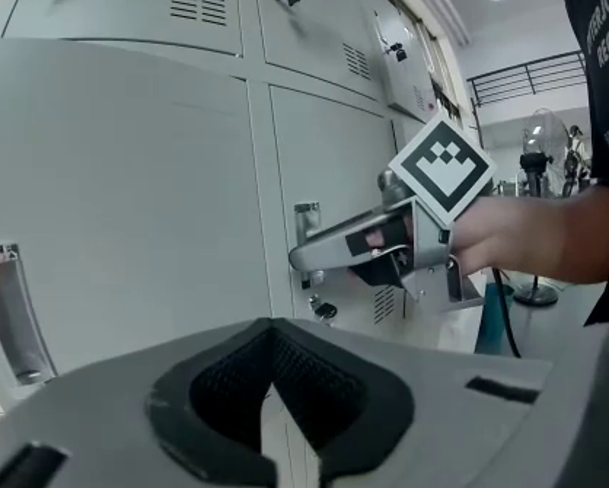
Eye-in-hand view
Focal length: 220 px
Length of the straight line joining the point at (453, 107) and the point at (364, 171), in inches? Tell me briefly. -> I'd say 199.4 inches.
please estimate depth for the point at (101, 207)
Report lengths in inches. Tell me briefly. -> It's roughly 4.3 inches from the lens.
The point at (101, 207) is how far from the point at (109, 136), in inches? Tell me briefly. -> It comes to 2.1 inches.
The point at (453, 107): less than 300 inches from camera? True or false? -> true
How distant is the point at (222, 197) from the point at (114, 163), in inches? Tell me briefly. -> It comes to 3.7 inches.
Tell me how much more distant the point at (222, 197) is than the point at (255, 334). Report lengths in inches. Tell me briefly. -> 3.4 inches behind.
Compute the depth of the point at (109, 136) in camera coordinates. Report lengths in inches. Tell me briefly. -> Its depth is about 4.1 inches.
